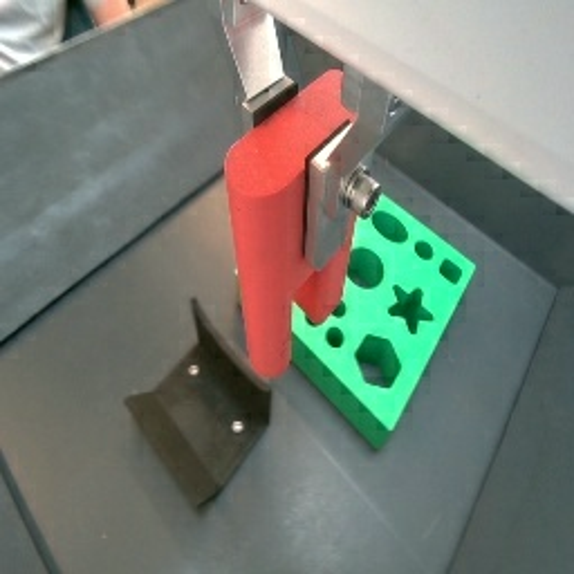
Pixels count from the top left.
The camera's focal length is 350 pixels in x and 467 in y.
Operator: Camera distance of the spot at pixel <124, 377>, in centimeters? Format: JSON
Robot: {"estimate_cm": 42.0}
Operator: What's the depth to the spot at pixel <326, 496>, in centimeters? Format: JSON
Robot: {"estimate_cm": 37.3}
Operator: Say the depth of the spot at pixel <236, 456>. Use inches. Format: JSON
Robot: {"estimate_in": 15.0}
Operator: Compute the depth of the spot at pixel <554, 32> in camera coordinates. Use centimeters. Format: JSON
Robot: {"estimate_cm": 5.6}
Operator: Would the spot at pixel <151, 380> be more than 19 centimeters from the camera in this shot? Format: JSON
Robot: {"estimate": true}
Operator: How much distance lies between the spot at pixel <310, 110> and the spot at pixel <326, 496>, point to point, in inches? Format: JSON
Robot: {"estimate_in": 13.0}
